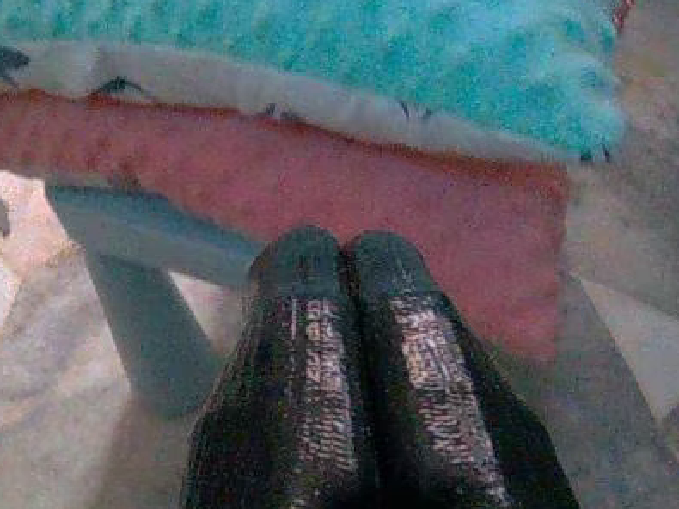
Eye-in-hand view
how far between point x=28, y=86 and point x=518, y=331
a: 27.5cm
b: 57.2cm
a
how far between point x=599, y=439 and point x=162, y=217
a: 46.5cm
b: 72.9cm
a
how far between point x=311, y=341 and point x=217, y=420
(in centimetres)
1.1cm
Can you tell how far point x=599, y=439 is from the camera?
a: 66.7cm
b: 30.6cm
a
Is point x=303, y=50 further away from the camera than point x=311, y=341?
a: No
b: Yes
b
Could you estimate how far point x=518, y=331 is from the camera?
a: 30.9cm
b: 49.3cm
a
From the camera, how far is point x=28, y=86?
a: 19.0cm
b: 35.6cm
b
